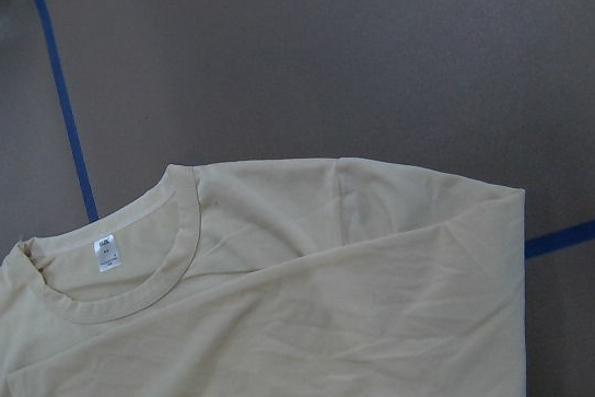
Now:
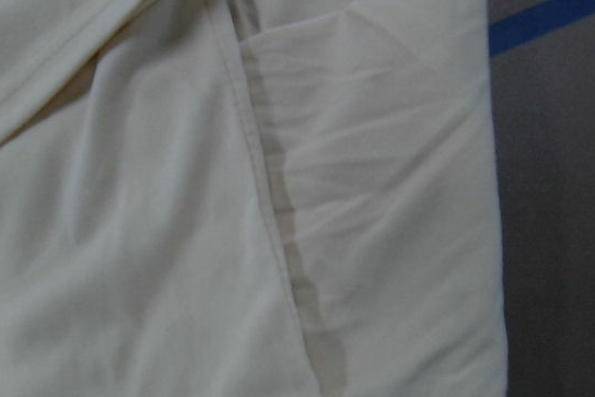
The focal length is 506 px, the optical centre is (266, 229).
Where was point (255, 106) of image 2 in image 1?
[390, 282]
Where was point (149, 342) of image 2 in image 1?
out of view
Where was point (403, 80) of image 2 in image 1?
[474, 277]
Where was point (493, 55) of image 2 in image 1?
[529, 260]
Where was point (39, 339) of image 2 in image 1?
[261, 394]
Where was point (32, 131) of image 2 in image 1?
[256, 276]
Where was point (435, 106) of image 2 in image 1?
[492, 294]
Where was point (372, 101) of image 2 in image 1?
[456, 287]
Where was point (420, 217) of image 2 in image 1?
[482, 352]
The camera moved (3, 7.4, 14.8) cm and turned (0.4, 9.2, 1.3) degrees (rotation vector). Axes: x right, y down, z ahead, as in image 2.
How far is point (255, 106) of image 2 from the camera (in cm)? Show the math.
In image 1: (390, 282)
Lens distortion: small
With the camera's turn undone = (390, 282) rotated by (-0.4, -9.2, -1.3) degrees = (308, 282)
Shift in y = 282 - 106 = 176 px
Pixels from centre = 282 - 229 = 53 px
Depth = (focal length · move down - pixels from centre · move ahead) / shift = (506 · 7.4 - 53 · 14.8) / 176 = (3744.4 - 784.4) / 176 = 2960 / 176 = 16.8 cm
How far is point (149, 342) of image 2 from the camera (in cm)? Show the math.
In image 1: out of view, so can't triangulate
Estimated depth ≈ 18.1 cm
